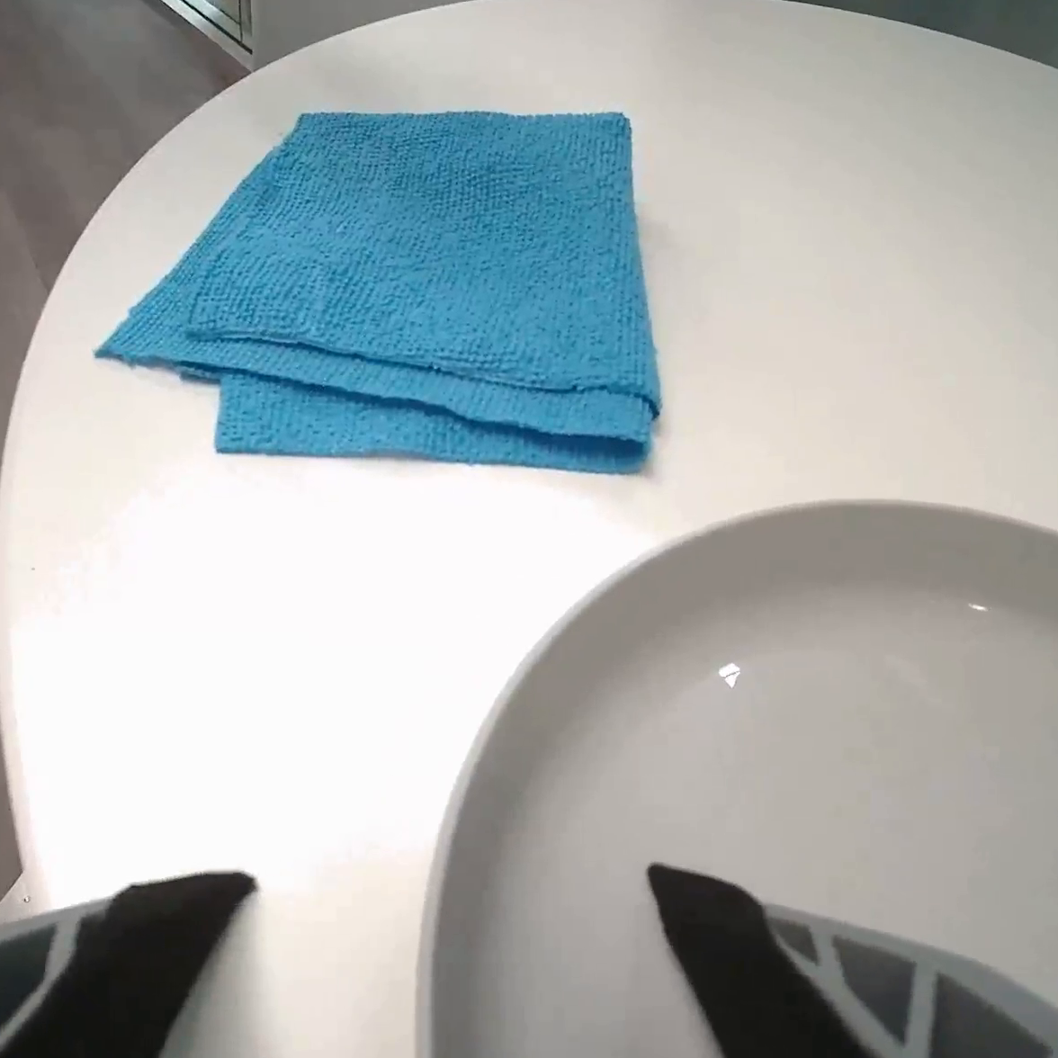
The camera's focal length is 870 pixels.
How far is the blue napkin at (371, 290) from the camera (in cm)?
22.6
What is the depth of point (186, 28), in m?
2.694
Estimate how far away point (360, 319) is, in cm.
21.1
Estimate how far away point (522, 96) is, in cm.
34.6
